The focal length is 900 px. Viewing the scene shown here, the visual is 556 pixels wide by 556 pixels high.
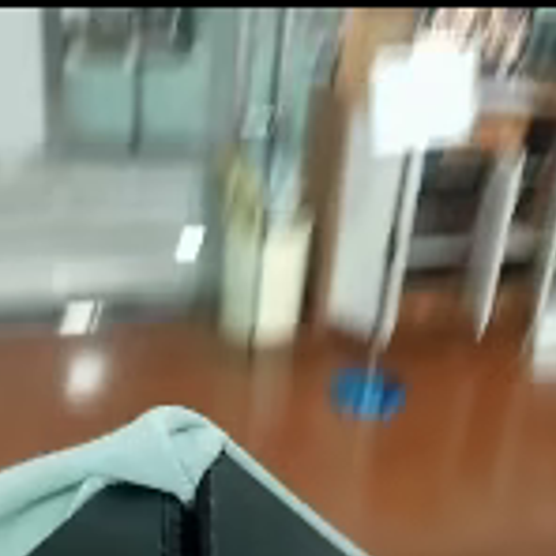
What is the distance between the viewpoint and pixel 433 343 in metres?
1.625

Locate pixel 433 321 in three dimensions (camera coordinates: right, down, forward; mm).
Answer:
(290, 81, 1711)

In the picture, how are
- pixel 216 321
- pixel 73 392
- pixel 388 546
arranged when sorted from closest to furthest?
pixel 388 546 → pixel 73 392 → pixel 216 321

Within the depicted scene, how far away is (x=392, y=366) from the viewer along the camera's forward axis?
1.532 meters

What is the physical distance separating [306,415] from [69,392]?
0.361 metres

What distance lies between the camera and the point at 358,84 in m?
1.451

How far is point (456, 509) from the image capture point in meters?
1.187

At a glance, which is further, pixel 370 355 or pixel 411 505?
pixel 370 355

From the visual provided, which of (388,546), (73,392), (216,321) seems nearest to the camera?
(388,546)

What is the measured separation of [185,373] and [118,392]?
12.4 centimetres

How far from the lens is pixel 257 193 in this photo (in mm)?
1506

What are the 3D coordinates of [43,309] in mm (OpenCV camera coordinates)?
(-409, 55, 1551)

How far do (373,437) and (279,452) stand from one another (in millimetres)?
150

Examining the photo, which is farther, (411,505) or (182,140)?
(182,140)

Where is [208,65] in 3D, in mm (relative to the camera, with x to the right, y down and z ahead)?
(-111, -337, 1453)

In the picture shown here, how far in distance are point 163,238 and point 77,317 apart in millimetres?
207

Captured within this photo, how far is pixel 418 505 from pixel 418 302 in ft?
1.865

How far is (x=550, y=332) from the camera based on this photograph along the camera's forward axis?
1.698 m

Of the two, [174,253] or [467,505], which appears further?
[174,253]

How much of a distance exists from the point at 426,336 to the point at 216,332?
0.380 m

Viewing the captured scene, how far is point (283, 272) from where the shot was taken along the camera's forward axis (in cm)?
154.1

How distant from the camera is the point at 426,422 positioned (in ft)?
4.510

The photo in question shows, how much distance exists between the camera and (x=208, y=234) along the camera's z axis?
1580mm
